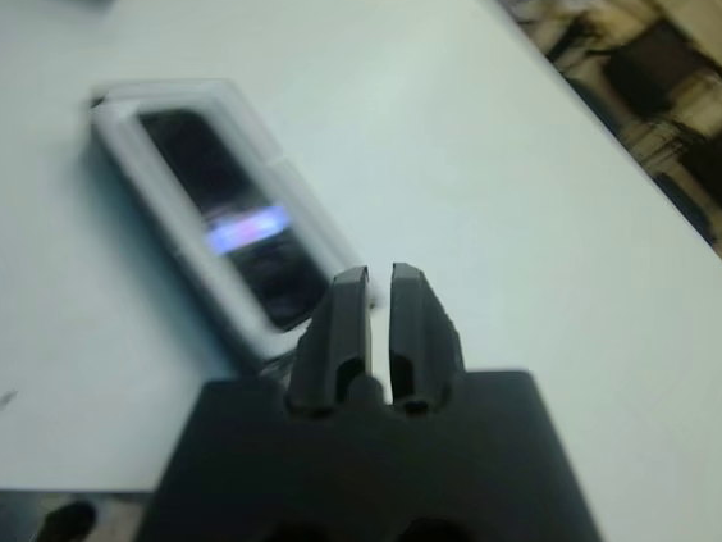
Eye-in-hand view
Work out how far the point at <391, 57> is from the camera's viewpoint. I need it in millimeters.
302 millimeters, roughly.
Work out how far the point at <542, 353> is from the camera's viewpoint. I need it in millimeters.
194 millimeters, roughly.
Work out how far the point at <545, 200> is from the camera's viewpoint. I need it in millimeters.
310 millimeters, roughly.
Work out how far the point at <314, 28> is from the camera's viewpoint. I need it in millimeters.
260 millimeters, roughly.
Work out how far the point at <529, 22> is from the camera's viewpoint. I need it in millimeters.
2486 millimeters, roughly.
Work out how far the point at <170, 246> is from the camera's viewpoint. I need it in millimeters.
110 millimeters, roughly.
